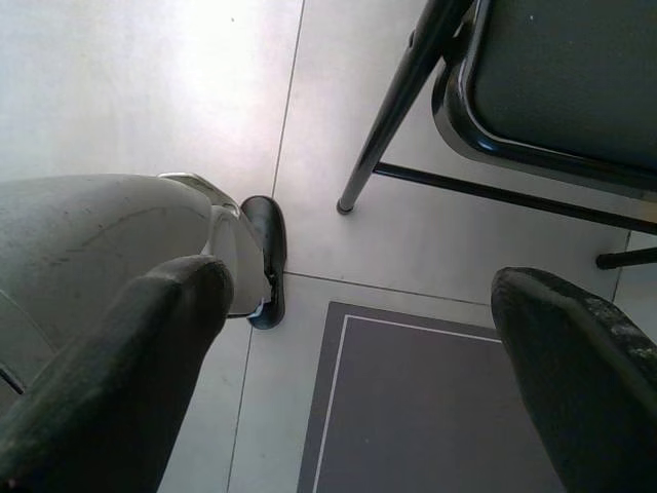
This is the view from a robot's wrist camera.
Q: At what distance from the camera does pixel (84, 76) appear? Report lengths in cm. Roughly is fine. Format: JSON
A: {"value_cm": 60}
Q: Depth comparison between pixel (90, 145) and pixel (570, 353): which is farther? Format: JSON
A: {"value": "pixel (90, 145)"}
Q: Need depth of pixel (273, 371) from the camera. Report lengths in cm. Roughly is fine. Format: JSON
A: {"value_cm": 64}
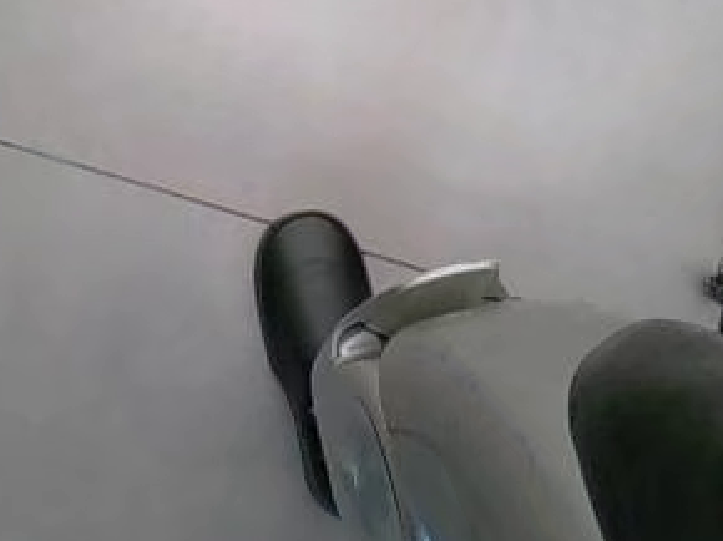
Q: At what distance from the camera does pixel (148, 447) appear? Report lengths in cm. Roughly is fine. Format: JSON
A: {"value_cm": 61}
Q: Depth comparison between pixel (113, 260) and pixel (340, 367): which is farther? Format: JSON
A: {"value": "pixel (113, 260)"}
Q: Need depth of pixel (457, 66) from the camera. Report lengths in cm. Roughly is fine. Format: JSON
A: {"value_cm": 62}
